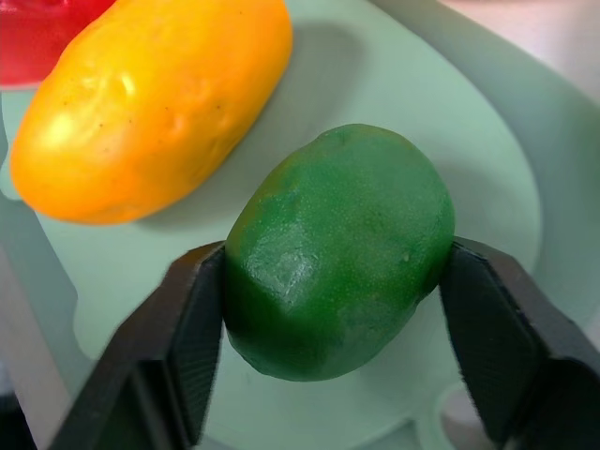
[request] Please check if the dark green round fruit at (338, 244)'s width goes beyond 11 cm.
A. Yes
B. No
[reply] B
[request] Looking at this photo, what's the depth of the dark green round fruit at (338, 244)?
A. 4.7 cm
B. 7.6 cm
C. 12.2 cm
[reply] B
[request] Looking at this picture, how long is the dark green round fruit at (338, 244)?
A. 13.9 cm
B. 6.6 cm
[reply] B
